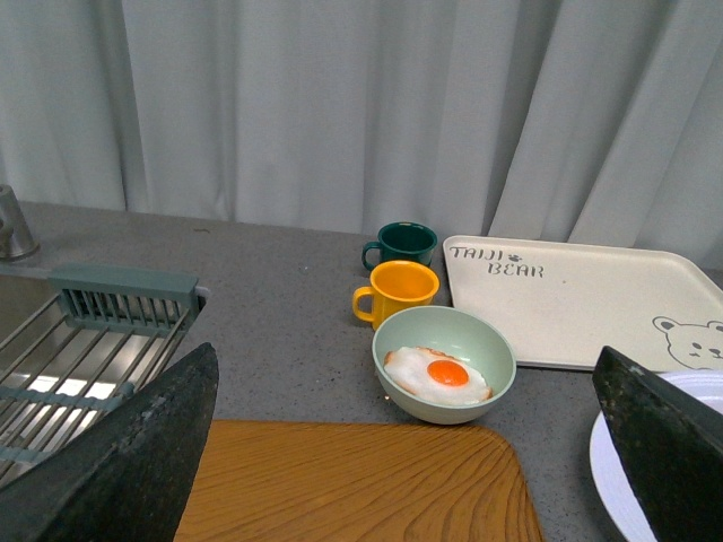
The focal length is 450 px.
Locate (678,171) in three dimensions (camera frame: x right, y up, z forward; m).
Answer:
(0.438, 0.147, 0.617)

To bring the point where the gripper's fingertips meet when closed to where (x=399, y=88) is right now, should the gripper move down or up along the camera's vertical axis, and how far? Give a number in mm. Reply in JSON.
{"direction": "up", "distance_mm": 269}

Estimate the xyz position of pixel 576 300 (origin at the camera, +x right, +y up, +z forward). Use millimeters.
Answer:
(286, -31, 597)

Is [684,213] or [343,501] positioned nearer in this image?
[343,501]

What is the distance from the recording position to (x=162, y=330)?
59.8 cm

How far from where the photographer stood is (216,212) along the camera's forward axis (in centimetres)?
73.7

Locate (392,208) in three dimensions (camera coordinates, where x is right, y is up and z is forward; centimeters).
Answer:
(4.8, 10.6, 69.3)

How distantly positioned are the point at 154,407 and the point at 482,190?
628 millimetres

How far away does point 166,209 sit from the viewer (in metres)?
0.733

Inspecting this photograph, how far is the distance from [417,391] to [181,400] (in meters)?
0.349

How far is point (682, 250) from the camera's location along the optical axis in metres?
0.681

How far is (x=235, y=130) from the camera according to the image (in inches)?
25.58

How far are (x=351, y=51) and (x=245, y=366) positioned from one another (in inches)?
15.94

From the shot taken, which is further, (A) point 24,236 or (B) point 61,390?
(A) point 24,236

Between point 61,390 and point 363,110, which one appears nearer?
point 61,390

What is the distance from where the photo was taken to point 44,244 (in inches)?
25.94

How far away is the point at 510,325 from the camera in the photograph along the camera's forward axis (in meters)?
0.546

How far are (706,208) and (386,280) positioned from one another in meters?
0.495

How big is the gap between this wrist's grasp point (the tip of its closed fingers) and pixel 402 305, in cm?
36.4

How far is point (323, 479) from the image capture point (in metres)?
0.350

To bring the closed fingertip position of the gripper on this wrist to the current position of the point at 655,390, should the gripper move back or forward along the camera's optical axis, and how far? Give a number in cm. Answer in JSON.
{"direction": "back", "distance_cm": 2.1}

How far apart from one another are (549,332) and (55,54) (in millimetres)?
739

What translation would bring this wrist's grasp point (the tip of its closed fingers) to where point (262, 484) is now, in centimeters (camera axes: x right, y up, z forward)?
(-8.6, -14.1, 24.2)

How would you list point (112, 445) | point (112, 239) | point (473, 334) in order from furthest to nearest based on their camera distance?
point (112, 239)
point (473, 334)
point (112, 445)

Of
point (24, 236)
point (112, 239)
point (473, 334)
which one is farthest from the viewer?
point (112, 239)

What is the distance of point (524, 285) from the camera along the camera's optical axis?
2.035ft

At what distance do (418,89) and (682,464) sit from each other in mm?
587
